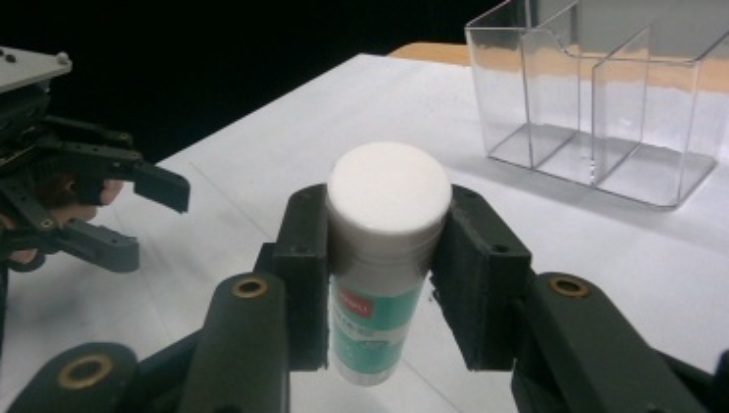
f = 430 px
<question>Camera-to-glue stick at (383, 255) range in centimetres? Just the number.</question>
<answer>8.8</answer>
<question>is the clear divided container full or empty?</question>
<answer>it's empty</answer>
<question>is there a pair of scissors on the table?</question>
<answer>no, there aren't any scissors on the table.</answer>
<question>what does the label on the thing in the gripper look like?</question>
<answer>it's teal and white with a small red patch near the top.</answer>
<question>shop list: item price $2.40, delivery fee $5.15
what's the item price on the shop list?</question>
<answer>the item price is $2.40.</answer>
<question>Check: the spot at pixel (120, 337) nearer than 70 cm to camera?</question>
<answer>yes</answer>
